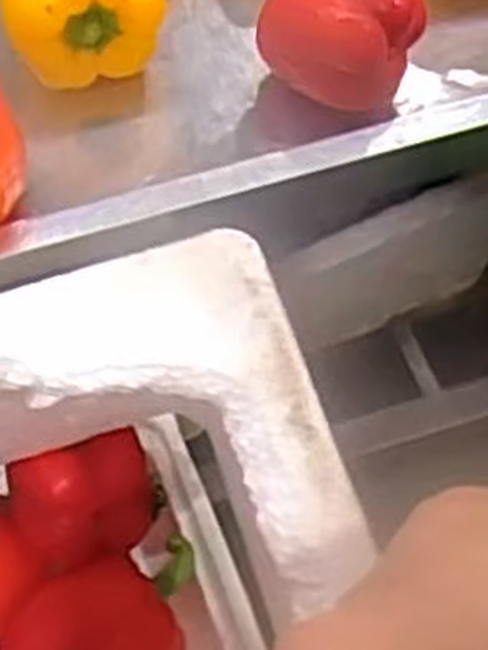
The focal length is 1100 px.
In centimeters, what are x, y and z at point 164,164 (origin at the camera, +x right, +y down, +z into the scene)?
(-4.6, -9.2, 62.4)

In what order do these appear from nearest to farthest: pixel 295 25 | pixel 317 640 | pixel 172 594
1. pixel 317 640
2. pixel 295 25
3. pixel 172 594

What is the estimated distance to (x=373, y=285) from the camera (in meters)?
1.074

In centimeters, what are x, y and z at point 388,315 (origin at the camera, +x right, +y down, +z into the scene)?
(15.1, -1.1, 117.7)

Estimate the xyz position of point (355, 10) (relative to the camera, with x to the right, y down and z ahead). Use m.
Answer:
(0.060, -0.170, 0.590)

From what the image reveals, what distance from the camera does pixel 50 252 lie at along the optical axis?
0.576 m

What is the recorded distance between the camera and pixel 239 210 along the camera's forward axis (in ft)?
1.950

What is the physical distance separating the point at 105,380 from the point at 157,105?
0.922 ft

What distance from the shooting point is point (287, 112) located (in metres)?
0.640

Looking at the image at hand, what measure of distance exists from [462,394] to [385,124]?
2.070ft

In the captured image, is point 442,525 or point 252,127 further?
point 252,127

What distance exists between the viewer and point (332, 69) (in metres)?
0.604

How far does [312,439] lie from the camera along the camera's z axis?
407 mm

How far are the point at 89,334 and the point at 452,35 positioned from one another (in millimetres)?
370

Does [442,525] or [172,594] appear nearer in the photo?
[442,525]

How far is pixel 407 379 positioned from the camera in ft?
3.982

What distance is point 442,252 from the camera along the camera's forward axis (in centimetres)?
107.8

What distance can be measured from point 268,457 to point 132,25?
0.300m

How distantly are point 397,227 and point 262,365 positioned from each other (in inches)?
23.85

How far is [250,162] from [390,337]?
63.5 cm

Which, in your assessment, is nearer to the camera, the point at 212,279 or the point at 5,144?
the point at 212,279

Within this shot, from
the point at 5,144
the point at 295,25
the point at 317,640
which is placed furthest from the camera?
the point at 295,25

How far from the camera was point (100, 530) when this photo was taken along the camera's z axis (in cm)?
64.3
